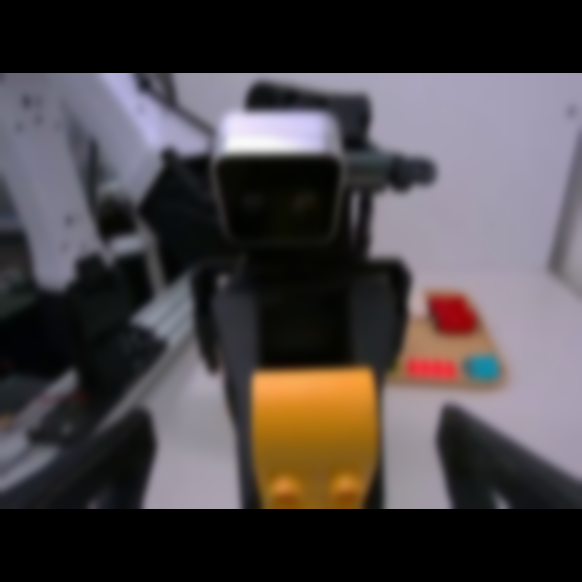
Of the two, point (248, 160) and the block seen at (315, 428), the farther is point (248, 160).
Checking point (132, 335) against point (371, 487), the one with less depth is point (371, 487).
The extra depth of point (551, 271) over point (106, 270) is 357 mm.
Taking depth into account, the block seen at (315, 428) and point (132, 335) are 503 mm apart.
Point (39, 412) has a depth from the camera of 426 mm.
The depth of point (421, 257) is 787 mm.
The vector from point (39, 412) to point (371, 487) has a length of 469 mm.
